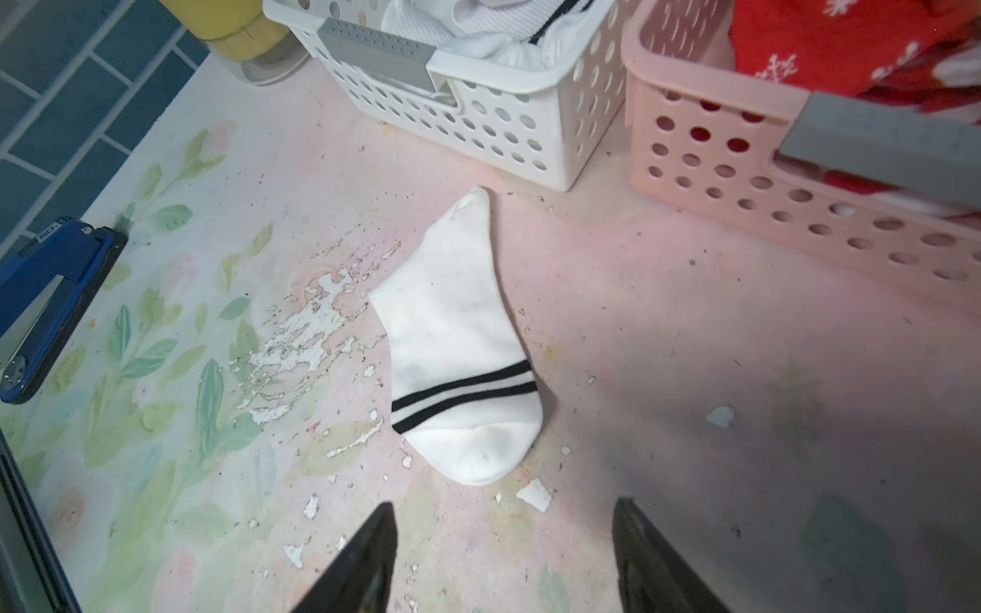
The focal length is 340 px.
1. width of the loose sock, in inches? A rough figure will do. Leave out the unit.
3
2. Tell me the actual length of the loose sock. In inches, please. A rough figure will do. Leave out the unit.
6
3. Can you tell me which is farther away, the loose sock or the floral table mat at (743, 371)?
loose sock
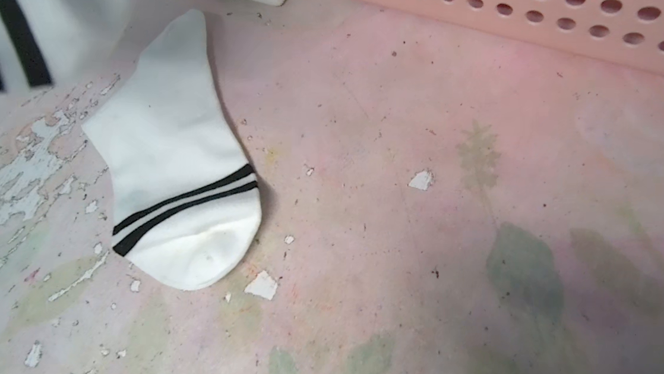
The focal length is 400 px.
4. Can you tell me which is farther away, the loose sock or the table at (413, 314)?
loose sock
